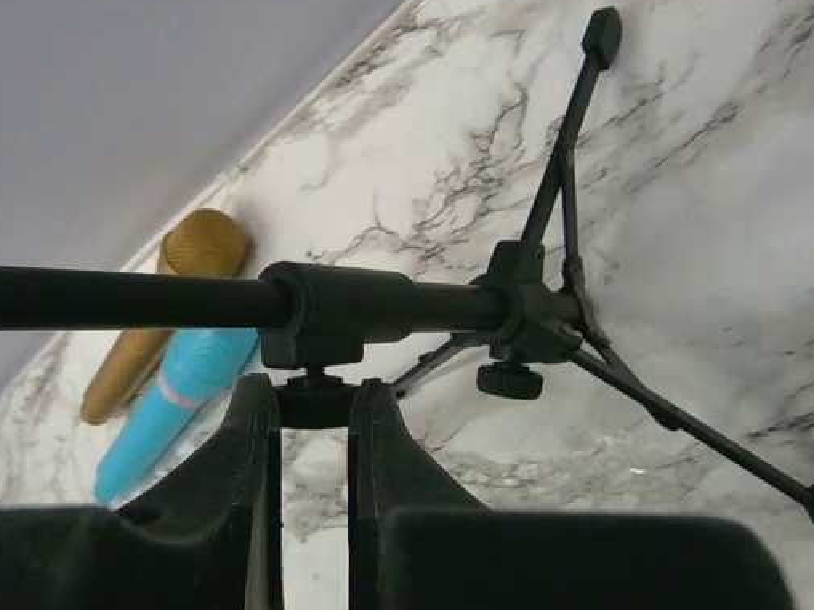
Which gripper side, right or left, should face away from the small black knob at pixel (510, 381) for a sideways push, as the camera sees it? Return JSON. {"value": "left"}
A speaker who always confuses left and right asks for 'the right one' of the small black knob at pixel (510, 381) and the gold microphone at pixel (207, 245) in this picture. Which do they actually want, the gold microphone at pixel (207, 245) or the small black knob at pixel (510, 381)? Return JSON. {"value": "the gold microphone"}
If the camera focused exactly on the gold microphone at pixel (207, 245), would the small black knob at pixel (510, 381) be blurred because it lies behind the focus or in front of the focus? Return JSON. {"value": "in front of the focus"}
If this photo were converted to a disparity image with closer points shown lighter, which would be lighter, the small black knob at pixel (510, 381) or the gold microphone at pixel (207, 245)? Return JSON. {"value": "the small black knob"}
